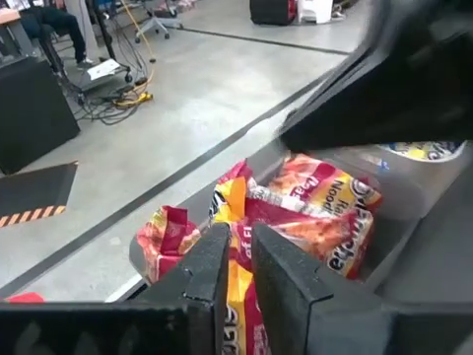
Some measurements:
> Where does the packet @ column 169, row 235 sit, left or right, with respect to the gripper?
A: left
B: right
A
> Would the gripper still be short of the packet @ column 169, row 235 after advancing 0.04 m in the direction it points?
A: Yes
B: No
A
